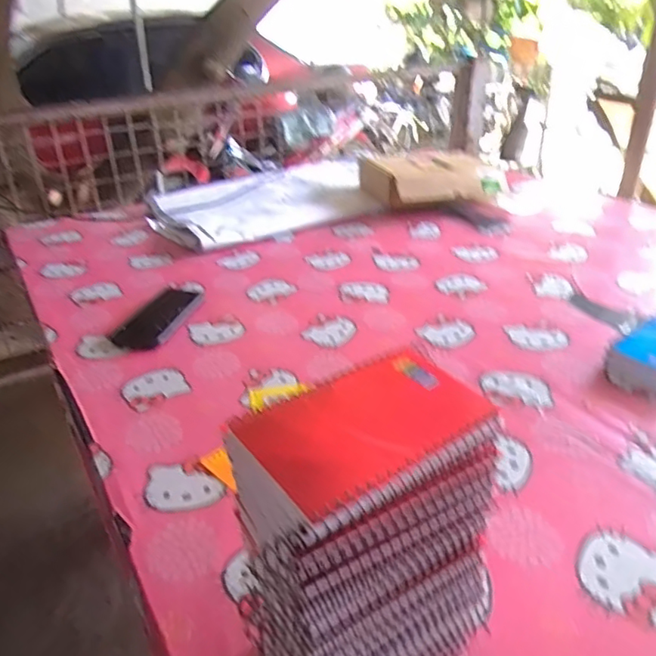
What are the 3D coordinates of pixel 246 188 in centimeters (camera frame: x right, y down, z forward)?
(-18.7, -31.8, 130.3)

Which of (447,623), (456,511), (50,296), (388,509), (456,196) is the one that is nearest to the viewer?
(388,509)

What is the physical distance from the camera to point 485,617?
1.454 ft

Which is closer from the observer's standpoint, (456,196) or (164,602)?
(164,602)

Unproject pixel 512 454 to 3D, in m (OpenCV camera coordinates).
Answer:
(0.194, 0.133, 0.600)

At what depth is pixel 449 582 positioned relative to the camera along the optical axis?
35.7 cm

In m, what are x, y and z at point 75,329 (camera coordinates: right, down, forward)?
(-0.388, 0.002, 0.880)

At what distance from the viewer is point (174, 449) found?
615 mm

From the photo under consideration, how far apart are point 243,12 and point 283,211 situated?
1601 millimetres

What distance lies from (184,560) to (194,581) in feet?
0.083

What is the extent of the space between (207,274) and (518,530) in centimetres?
69.6

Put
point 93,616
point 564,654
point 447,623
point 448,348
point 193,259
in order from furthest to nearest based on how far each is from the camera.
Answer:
point 93,616 → point 193,259 → point 448,348 → point 564,654 → point 447,623

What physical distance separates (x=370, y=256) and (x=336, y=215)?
263 mm

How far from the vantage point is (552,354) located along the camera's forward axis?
77.1 cm

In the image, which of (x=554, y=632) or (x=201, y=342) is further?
(x=201, y=342)

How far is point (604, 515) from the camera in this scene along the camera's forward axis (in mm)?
528

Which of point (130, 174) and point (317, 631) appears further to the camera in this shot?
point (130, 174)

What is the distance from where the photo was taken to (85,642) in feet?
4.333

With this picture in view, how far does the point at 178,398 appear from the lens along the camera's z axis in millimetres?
703

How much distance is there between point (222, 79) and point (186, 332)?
6.900ft

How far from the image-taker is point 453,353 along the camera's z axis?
779mm

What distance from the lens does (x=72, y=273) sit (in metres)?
1.047

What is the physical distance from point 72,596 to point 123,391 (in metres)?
1.001
